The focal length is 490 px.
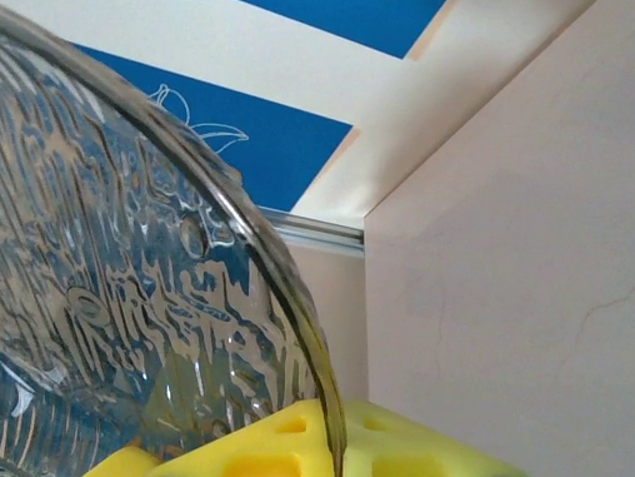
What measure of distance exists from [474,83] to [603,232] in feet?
0.84

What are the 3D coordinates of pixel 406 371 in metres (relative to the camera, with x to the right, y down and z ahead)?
(0.121, 0.180, 0.659)

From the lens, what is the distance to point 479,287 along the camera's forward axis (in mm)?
554

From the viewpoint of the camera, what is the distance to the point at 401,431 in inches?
3.04

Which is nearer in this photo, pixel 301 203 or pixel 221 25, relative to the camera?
pixel 221 25

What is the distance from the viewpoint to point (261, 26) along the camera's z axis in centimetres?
52.5

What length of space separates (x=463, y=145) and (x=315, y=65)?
0.710 ft

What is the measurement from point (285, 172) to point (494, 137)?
0.32 meters

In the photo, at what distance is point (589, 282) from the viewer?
419mm

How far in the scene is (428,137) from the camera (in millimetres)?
683

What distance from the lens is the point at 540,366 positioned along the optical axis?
45.1 centimetres

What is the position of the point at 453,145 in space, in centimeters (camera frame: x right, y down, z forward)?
(18.2, -12.4, 65.7)

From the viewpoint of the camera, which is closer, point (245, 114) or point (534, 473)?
point (534, 473)

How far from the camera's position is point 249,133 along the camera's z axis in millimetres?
682

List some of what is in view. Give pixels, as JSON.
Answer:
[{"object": "plate", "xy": [84, 289]}]

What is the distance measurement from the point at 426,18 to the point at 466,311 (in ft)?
1.06

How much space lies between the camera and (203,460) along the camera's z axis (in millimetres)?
69

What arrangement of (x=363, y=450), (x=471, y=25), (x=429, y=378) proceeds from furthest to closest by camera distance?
(x=429, y=378) → (x=471, y=25) → (x=363, y=450)
